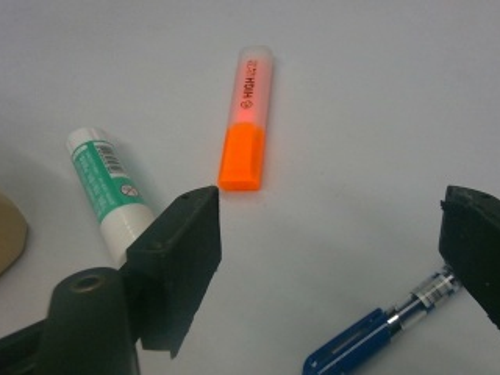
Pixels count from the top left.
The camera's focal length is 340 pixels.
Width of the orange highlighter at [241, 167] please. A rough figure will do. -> 2 centimetres
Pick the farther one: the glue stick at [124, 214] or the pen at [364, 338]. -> the glue stick
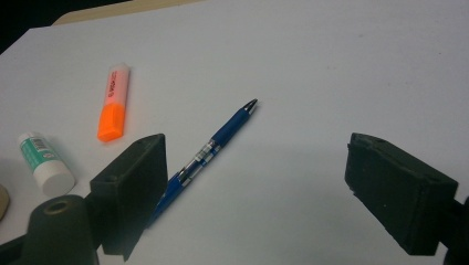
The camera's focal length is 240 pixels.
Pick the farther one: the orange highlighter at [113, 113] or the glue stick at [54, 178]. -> the orange highlighter
